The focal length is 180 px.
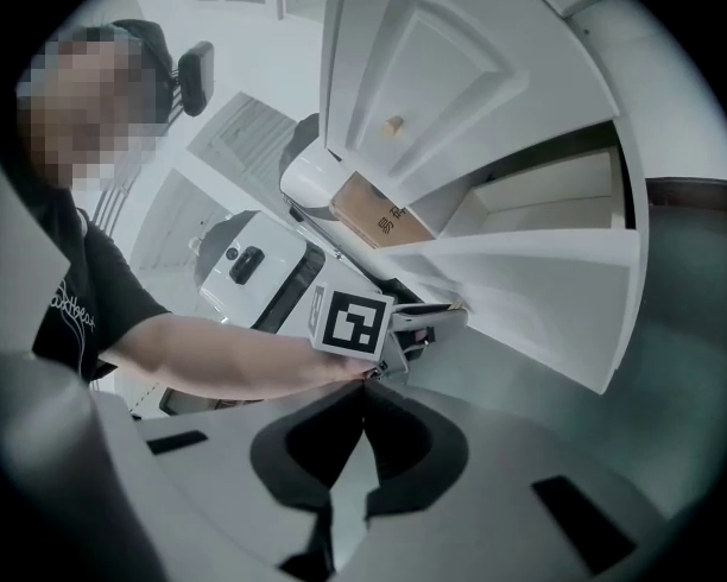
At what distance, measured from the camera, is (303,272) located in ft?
2.408

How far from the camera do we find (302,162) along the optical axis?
64.7 centimetres

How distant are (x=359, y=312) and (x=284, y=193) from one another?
0.982 m

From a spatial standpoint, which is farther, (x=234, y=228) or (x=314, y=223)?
(x=314, y=223)

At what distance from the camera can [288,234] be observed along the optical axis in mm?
757

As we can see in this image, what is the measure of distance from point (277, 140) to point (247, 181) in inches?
33.61

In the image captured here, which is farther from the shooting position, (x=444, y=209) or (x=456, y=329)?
(x=444, y=209)

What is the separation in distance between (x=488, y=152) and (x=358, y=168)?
10.34 inches

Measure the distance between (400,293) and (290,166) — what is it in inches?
31.71

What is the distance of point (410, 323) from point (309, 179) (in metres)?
0.775

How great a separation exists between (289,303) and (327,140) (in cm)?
58.4

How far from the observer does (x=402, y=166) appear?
250mm

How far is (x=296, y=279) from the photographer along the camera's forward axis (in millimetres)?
720

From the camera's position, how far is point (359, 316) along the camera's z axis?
0.163m

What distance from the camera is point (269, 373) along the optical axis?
7.32 inches

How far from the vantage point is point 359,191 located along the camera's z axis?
449 mm

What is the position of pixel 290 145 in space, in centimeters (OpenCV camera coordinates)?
(-32.5, -65.2, 64.4)

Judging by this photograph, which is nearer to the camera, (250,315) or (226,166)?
(250,315)

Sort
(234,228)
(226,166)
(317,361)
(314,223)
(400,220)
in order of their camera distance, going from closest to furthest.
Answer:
(317,361)
(400,220)
(234,228)
(314,223)
(226,166)

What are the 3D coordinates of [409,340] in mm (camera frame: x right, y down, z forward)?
(51, 55, 192)

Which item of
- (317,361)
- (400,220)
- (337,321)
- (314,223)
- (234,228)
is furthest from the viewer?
(314,223)

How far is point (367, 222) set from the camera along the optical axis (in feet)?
1.576

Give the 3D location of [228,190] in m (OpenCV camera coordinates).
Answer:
(-1.124, -0.849, 1.184)
